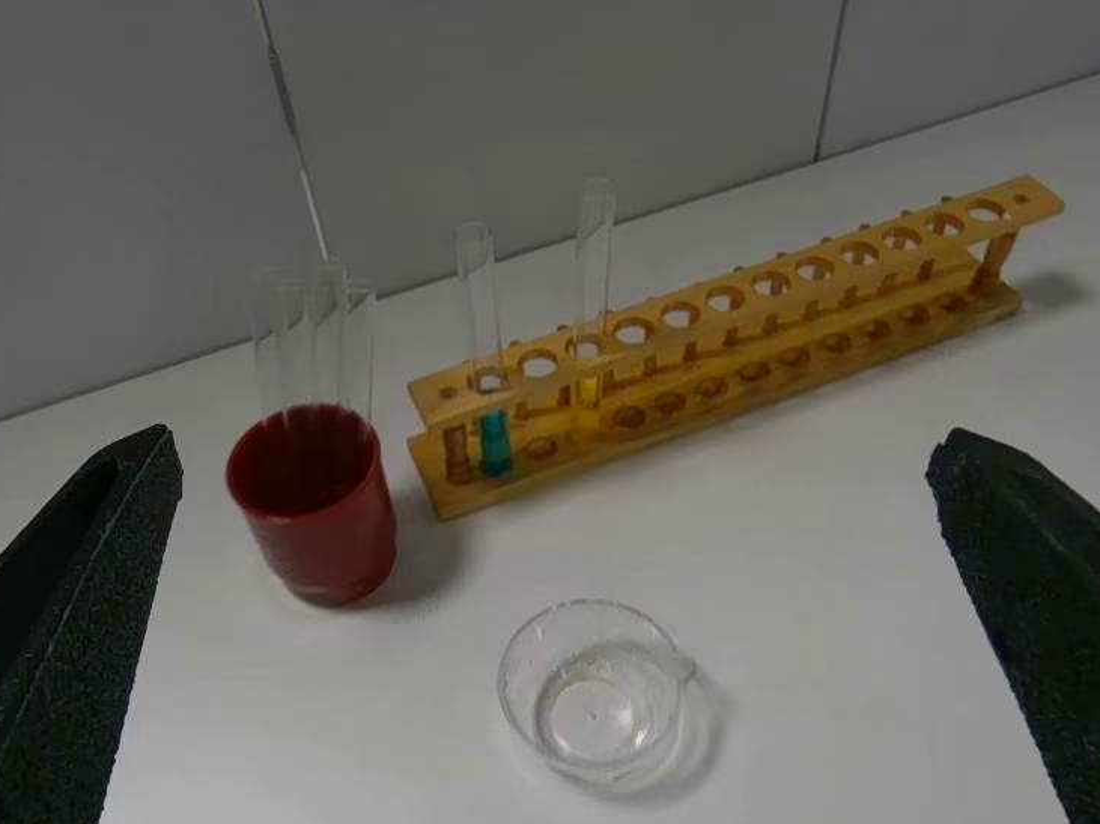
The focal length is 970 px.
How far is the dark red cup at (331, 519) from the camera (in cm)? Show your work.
Real size ≈ 10.9 cm
Edge pixels: (279, 416), (368, 593)
Size in pixels = √((368 - 279)² + (593 - 416)²) = 198 px
Depth = focal length · real size / size in pixels = 970 · 10.9 / 198 = 53.4 cm
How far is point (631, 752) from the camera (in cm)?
46.8
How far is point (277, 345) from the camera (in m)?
0.649
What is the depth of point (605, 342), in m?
0.525
